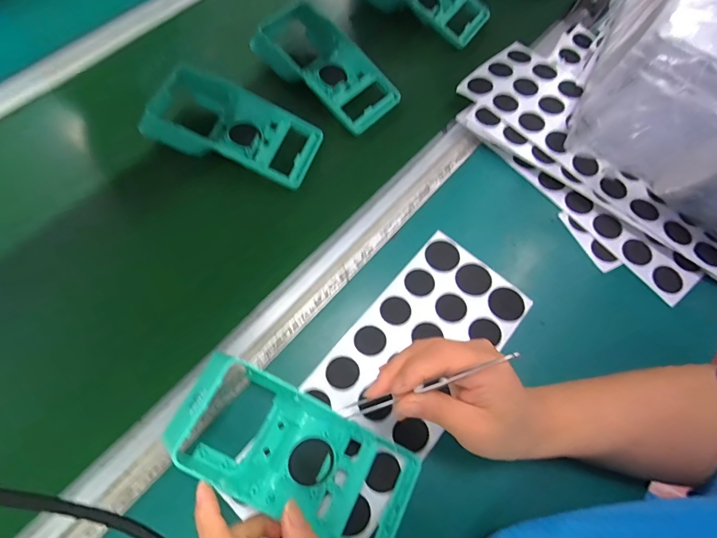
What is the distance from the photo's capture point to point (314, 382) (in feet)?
1.106

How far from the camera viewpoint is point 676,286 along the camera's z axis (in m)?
0.374

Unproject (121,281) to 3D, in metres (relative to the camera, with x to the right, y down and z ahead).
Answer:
(-0.286, 0.015, 0.467)

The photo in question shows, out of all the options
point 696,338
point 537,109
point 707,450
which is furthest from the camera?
point 537,109

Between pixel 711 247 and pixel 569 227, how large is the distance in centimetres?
13.3

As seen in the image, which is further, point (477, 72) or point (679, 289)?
point (477, 72)

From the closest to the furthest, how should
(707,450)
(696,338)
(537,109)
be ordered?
(707,450)
(696,338)
(537,109)

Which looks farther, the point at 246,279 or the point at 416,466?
the point at 246,279

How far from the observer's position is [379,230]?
0.403 metres

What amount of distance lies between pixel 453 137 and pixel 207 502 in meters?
0.419

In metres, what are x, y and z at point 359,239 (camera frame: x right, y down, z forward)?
(0.001, -0.030, 0.399)

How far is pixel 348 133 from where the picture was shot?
46.3 cm

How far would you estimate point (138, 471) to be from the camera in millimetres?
309

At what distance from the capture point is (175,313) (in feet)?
1.543

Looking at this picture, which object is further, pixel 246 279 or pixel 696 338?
pixel 246 279

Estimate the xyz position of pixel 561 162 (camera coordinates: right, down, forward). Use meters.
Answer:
(0.217, -0.114, 0.413)

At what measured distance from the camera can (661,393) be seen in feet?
0.932

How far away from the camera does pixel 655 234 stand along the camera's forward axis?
1.269ft

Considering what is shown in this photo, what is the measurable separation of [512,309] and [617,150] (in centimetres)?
19.6

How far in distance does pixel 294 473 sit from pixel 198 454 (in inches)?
2.92

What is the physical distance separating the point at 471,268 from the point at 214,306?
0.306m

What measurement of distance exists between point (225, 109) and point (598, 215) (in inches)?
16.94

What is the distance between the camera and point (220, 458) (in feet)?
1.002
